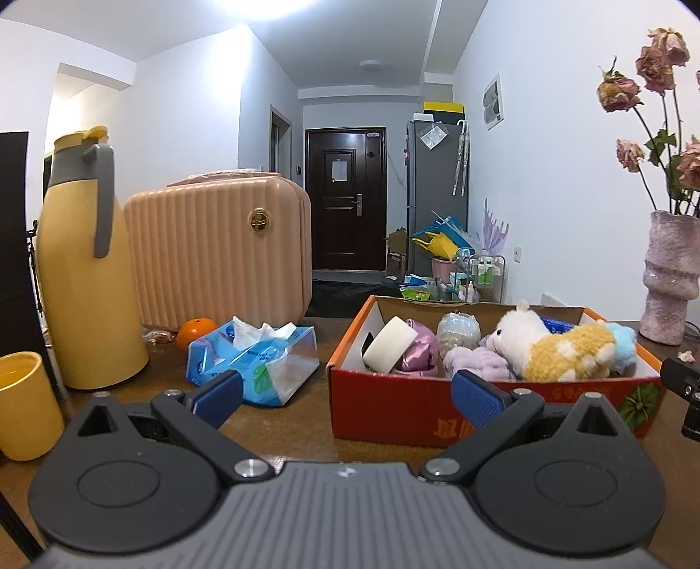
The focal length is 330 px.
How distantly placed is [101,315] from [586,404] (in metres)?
0.42

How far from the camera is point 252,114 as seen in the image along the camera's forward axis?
8.651 feet

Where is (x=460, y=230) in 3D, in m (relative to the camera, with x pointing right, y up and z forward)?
(0.845, 0.474, 2.355)

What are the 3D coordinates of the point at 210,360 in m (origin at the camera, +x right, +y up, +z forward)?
(-0.150, -0.073, 0.329)

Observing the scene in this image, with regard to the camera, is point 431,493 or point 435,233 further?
point 435,233

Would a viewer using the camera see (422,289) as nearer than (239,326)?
No

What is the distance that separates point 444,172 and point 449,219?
54.0cm

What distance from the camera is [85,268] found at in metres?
0.27

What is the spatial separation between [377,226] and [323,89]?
7.102ft

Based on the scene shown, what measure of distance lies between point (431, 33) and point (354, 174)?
2.45 metres

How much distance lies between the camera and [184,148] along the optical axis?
245.4cm

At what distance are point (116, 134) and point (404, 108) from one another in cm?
371.4

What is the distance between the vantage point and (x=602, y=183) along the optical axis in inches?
33.27

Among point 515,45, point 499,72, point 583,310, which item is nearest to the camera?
point 583,310

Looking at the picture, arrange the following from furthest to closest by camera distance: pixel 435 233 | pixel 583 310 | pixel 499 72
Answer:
pixel 435 233, pixel 499 72, pixel 583 310

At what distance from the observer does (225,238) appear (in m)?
0.42

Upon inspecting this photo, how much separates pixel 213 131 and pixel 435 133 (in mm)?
1967

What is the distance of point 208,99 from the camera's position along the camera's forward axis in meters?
2.33

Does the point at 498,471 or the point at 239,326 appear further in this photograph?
the point at 239,326

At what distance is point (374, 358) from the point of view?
0.32 metres

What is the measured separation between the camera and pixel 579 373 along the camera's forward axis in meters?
0.23

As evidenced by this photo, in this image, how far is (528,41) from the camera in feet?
3.73

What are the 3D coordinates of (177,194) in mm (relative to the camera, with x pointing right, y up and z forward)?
(-246, 140, 411)
